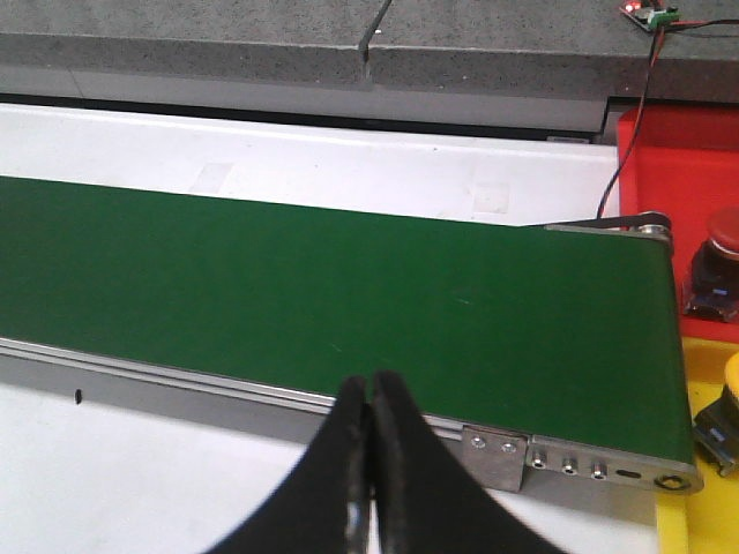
Input: The spot at (648,204) and the spot at (527,242): which one is nearer to the camera?
Output: Going with the spot at (527,242).
Input: The spot at (81,60) and the spot at (229,438): which one is nearer to the camera?
Output: Going with the spot at (229,438).
Input: The spot at (261,182) and the spot at (37,256): which one is nearer to the camera?
Output: Going with the spot at (37,256).
Input: How far into the scene is the spot at (348,224), counting from the camera?
Output: It's about 40.3 cm away.
Input: Please give distance of the spot at (261,182) from the spot at (37,256).
Output: I'd say 21.1 cm.
Input: What distance is there between the spot at (229,438) and the spot at (81,60)?
Output: I'd say 47.3 cm.
